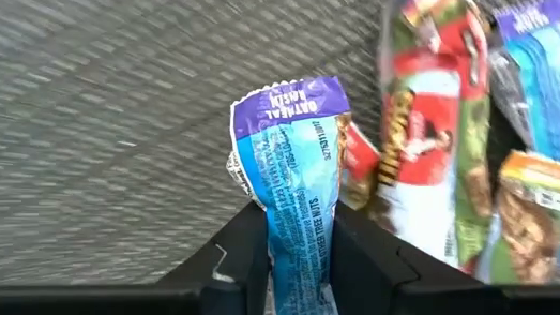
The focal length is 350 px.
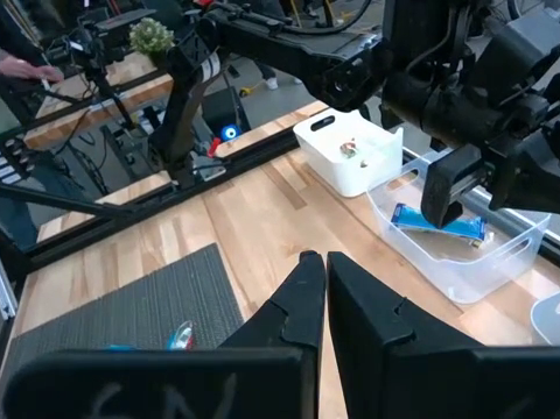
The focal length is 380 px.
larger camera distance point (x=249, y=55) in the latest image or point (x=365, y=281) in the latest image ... Point (x=249, y=55) in the latest image
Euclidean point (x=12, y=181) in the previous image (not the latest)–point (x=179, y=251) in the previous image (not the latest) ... 71 millimetres
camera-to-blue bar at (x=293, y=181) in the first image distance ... 83 millimetres
